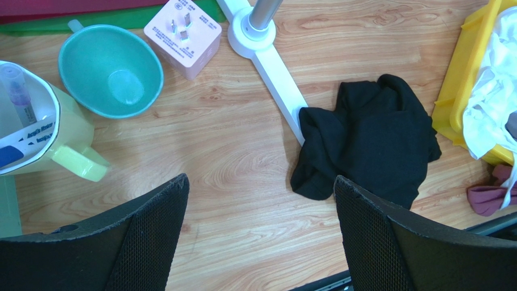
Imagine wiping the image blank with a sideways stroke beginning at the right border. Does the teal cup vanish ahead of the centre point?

no

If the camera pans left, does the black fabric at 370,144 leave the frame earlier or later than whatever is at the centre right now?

earlier

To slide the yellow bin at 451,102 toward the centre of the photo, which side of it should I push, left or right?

right

